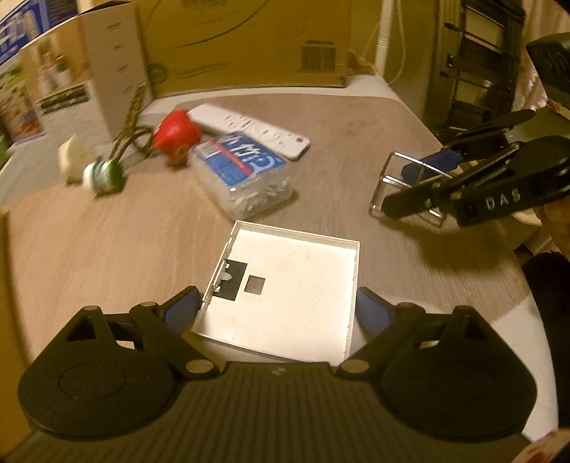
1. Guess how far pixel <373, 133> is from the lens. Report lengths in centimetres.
28.6 cm
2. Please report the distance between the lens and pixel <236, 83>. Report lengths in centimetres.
37.1 cm
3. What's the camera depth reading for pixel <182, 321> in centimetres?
11.3 cm
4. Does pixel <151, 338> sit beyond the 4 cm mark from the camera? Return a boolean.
True
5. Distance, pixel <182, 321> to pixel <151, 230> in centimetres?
10.2 cm
